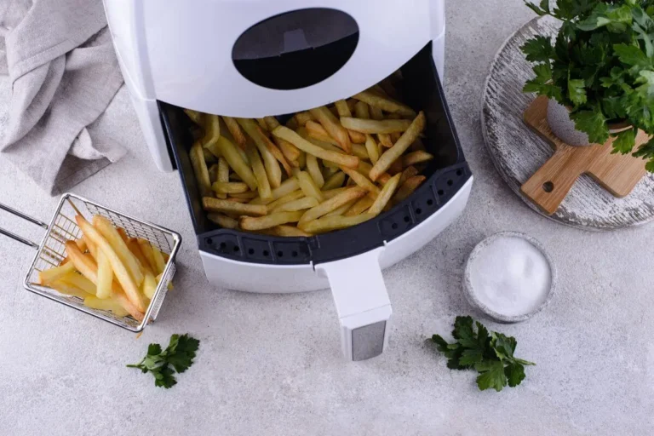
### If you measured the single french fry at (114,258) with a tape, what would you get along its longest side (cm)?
Approx. 9.4 cm.

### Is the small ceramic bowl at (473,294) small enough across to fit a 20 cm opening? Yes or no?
Yes.

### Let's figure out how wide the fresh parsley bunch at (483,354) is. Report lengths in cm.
Approx. 4.9 cm.

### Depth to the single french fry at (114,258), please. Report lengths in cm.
Approx. 83.6 cm.

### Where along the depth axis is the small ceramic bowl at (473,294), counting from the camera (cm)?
Approx. 90.1 cm.

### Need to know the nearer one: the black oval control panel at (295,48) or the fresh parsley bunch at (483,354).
The black oval control panel.

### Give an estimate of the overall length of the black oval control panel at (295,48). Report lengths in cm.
Approx. 9.1 cm.

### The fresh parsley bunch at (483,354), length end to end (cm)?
Approx. 8.6 cm.

